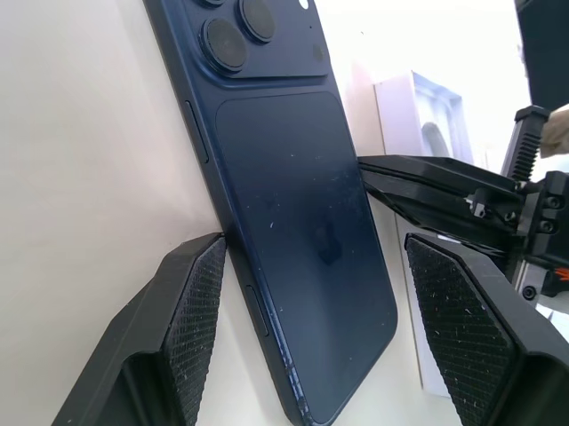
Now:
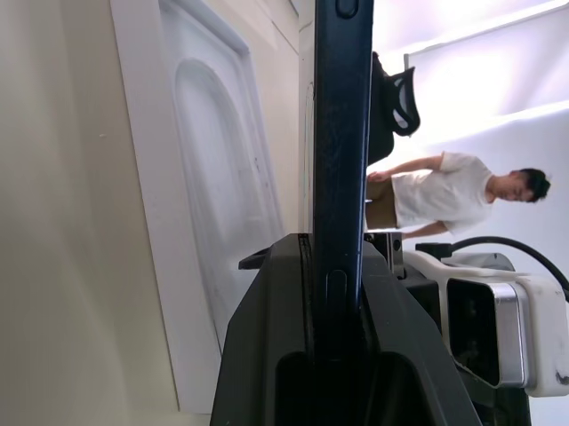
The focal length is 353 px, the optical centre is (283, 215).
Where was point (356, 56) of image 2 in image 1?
moved
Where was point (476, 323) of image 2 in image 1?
out of view
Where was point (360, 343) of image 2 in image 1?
on the gripper
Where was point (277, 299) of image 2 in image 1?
on the gripper
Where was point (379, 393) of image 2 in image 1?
on the gripper
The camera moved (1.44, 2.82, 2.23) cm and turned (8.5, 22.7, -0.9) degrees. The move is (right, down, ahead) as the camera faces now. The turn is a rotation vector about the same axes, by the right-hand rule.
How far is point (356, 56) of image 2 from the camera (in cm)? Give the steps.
Same point in image 1: it moved, so can't triangulate
Estimated depth ≈ 6.2 cm
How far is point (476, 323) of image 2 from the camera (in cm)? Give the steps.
Same point in image 1: out of view, so can't triangulate
Estimated depth ≈ 14.6 cm
